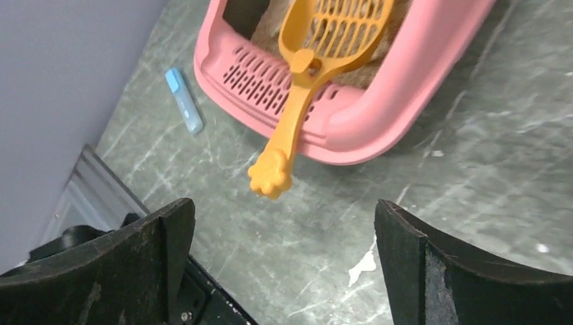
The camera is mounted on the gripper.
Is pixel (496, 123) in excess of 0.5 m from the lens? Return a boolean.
False
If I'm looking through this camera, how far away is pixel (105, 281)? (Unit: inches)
Roughly 3.2 in.
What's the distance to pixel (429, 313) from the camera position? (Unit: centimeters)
Roughly 8.5 cm.
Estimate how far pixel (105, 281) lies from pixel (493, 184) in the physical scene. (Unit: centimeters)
Roughly 31.0 cm.
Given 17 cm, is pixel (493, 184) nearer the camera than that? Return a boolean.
False
